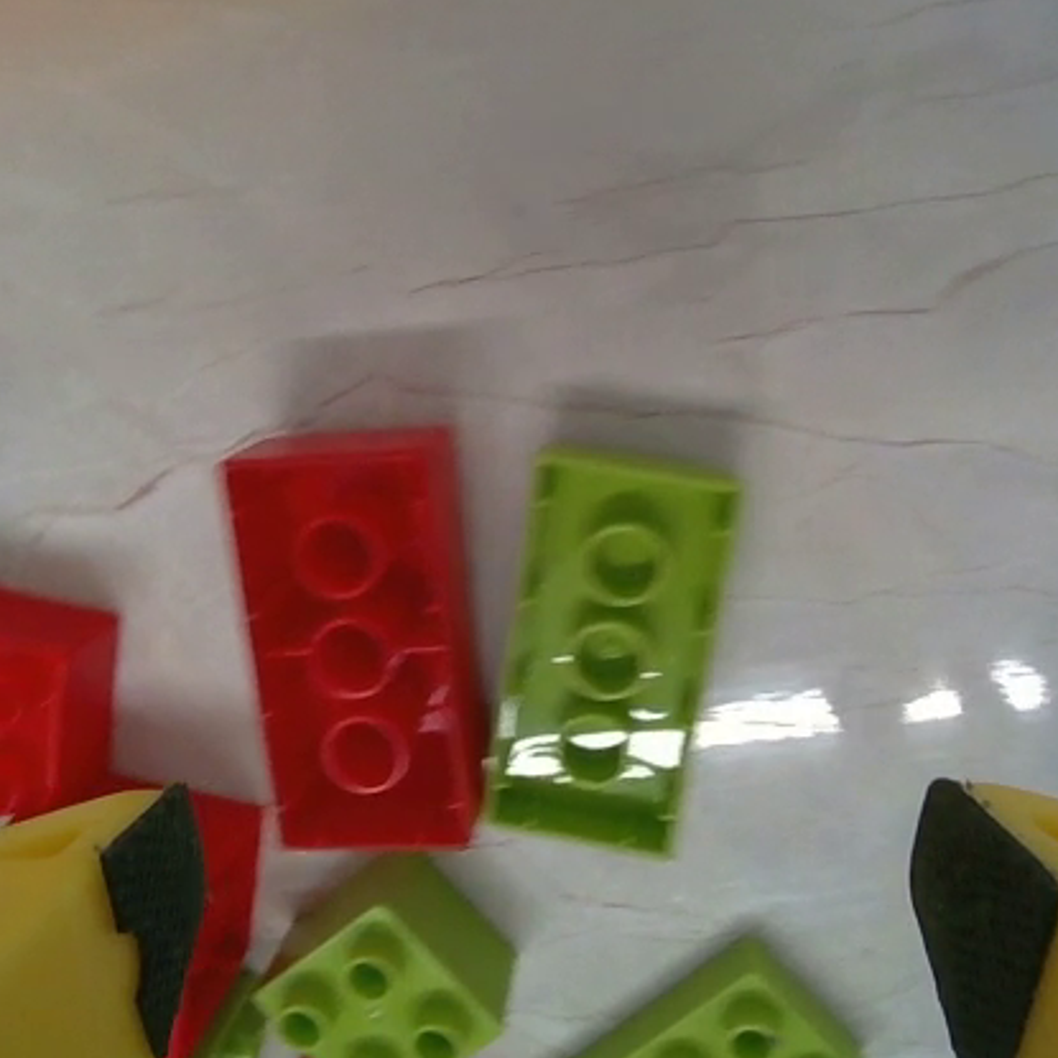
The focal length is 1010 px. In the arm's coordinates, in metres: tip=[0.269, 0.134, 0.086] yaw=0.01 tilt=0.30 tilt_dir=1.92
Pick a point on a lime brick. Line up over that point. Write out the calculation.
Lime brick: pixel (615, 643)
Where the gripper would land: (594, 613)
Offset right in the picture ≈ 0.004 m
Offset up in the picture ≈ -0.006 m
Picture right, in the arm's axes = (cos(yaw), sin(yaw)) = (cos(0.01), sin(0.01)) = (1.000, 0.010)
Picture up, in the arm's axes = (-sin(yaw), cos(yaw)) = (-0.010, 1.000)
Move = offset right × picture right + offset up × picture up = 0.004 × (1.000, 0.010) + (-0.006) × (-0.010, 1.000) = (0.004, -0.006) m
Goal = tip + move = (0.269, 0.134) + (0.004, -0.006) = (0.273, 0.128) m
Length of the move = √(0.004² + (-0.006)²) = 0.007 m
Already lined up (within 0.02 m)? 0.007 < 0.02, so yes
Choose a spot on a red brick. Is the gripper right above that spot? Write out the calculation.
Red brick: pixel (355, 633)
Where the gripper would land: (594, 613)
Offset right in the picture ≈ -0.036 m
Offset up in the picture ≈ -0.002 m
Picture right, in the arm's axes = (cos(yaw), sin(yaw)) = (cos(0.01), sin(0.01)) = (1.000, 0.010)
Picture up, in the arm's axes = (-sin(yaw), cos(yaw)) = (-0.010, 1.000)
Move = offset right × picture right + offset up × picture up = -0.036 × (1.000, 0.010) + (-0.002) × (-0.010, 1.000) = (-0.036, -0.002) m
Goal = tip + move = (0.269, 0.134) + (-0.036, -0.002) = (0.233, 0.132) m
Length of the move = √((-0.036)² + (-0.002)²) = 0.036 m
Lined up (within 0.02 m)? 0.036 ≥ 0.02, so no
